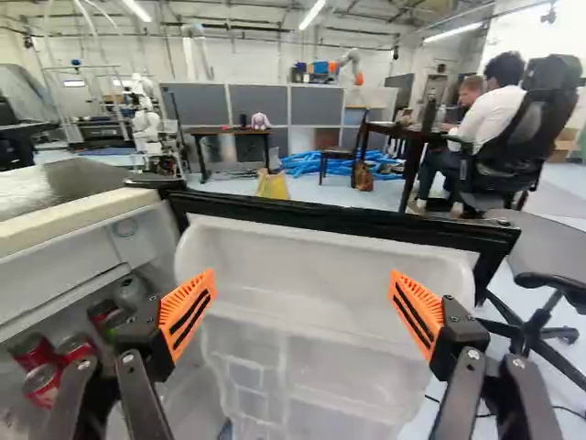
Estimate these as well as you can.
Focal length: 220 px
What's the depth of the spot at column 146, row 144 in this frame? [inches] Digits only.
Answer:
98.4
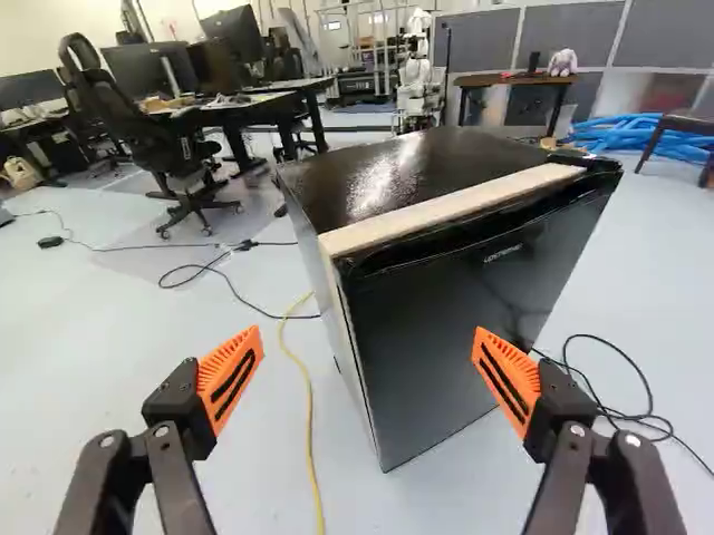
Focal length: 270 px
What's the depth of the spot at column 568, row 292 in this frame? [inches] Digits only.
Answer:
50.9
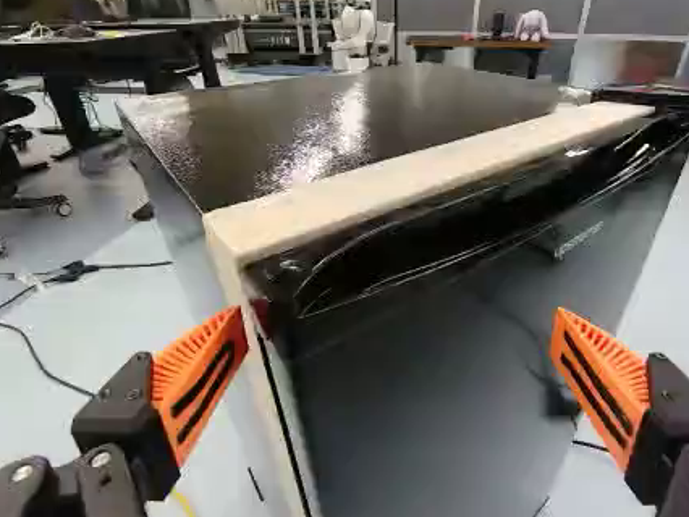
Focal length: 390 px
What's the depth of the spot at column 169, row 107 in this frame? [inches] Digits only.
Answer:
16.0
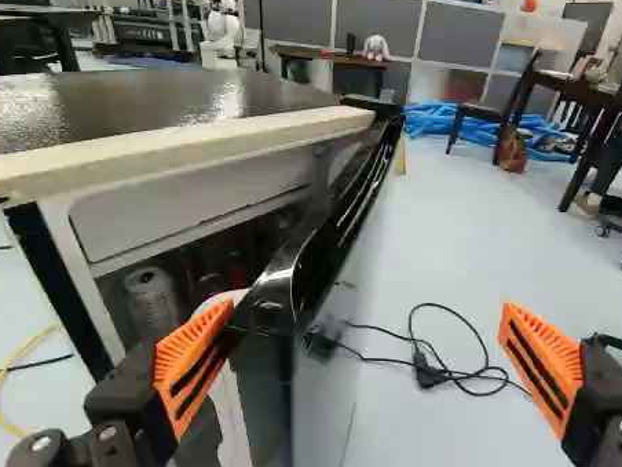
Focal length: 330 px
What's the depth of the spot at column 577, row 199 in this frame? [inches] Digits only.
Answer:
83.8
